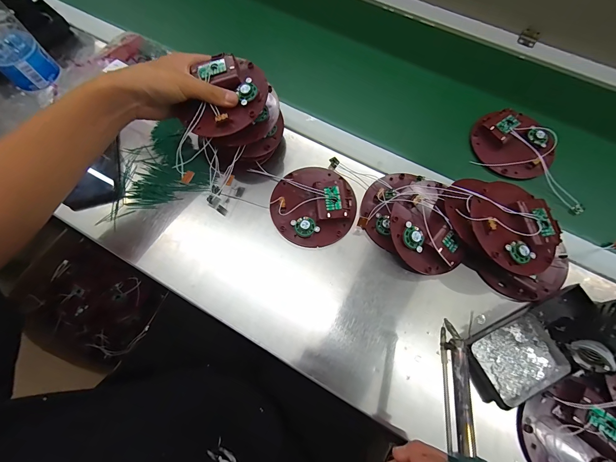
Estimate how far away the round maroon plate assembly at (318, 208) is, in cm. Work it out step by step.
Endpoints: (272, 220), (354, 193)
Physical size ≈ 12.3 cm
Apparent size = sqrt((354 - 272)^2 + (220 - 193)^2) = 86 px
Focal length ≈ 290 px
Distance from the camera = focal length * physical size / apparent size = 290 * 12.3 / 86 = 41.5 cm
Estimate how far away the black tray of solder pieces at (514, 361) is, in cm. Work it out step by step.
Endpoints: (474, 387), (551, 338)
Physical size ≈ 10.7 cm
Apparent size = sqrt((551 - 474)^2 + (387 - 338)^2) = 91 px
Distance from the camera = focal length * physical size / apparent size = 290 * 10.7 / 91 = 34.1 cm
